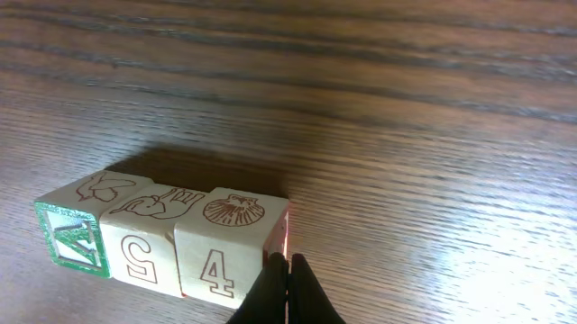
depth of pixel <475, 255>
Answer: 99 millimeters
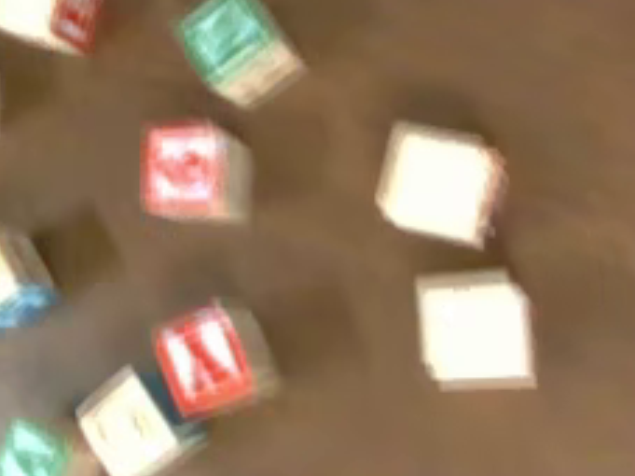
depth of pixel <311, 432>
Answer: 347 millimeters
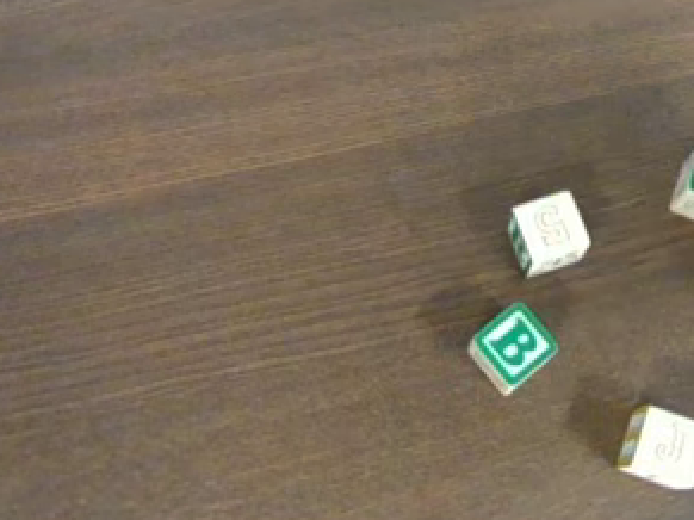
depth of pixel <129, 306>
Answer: 409 millimeters
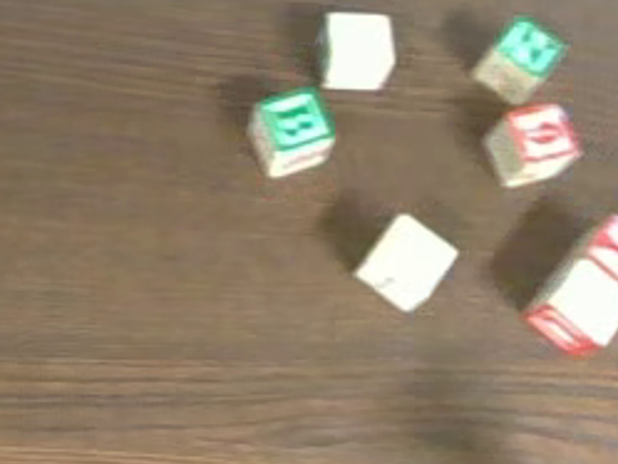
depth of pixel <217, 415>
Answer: 371 millimeters
